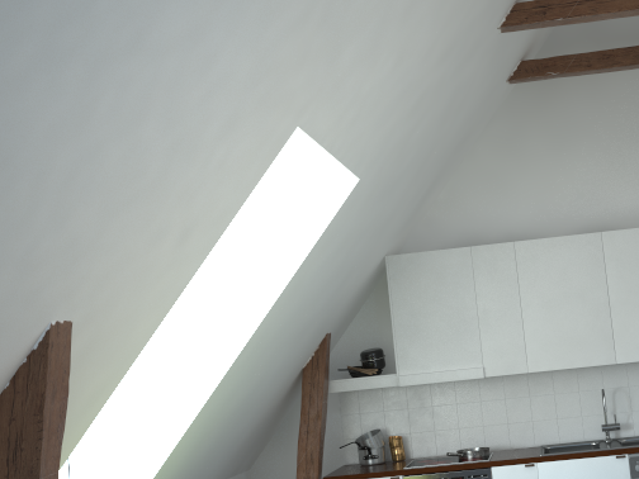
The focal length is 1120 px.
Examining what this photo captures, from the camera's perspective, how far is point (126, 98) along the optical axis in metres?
3.06

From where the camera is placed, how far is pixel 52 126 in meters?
2.82

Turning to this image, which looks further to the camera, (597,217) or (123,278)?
(597,217)

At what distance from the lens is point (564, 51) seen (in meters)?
8.14

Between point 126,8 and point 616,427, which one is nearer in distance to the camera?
point 126,8

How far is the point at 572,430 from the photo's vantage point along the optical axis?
7877 mm

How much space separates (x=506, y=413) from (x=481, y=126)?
208 centimetres

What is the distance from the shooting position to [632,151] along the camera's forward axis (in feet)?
26.2

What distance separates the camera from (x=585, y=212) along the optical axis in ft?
26.3

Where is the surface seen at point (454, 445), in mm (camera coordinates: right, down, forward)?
(972, 1487, 8040)

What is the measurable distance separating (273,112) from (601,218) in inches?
176

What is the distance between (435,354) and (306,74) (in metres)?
3.88

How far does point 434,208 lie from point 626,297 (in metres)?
1.59

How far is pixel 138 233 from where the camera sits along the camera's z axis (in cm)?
372

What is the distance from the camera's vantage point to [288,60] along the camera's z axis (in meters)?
3.91

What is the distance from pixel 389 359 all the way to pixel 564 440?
1.39m

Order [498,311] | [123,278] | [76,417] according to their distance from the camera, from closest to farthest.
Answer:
[123,278]
[76,417]
[498,311]

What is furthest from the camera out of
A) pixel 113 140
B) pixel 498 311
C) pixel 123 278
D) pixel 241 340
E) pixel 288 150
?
pixel 498 311

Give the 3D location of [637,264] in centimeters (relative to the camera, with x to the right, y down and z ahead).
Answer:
(215, 17, 745)

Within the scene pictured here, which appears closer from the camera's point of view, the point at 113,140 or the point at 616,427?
the point at 113,140

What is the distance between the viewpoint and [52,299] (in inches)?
136

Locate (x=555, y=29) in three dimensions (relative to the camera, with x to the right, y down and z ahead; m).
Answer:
(1.74, -1.55, 8.17)

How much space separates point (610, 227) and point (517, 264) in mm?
855
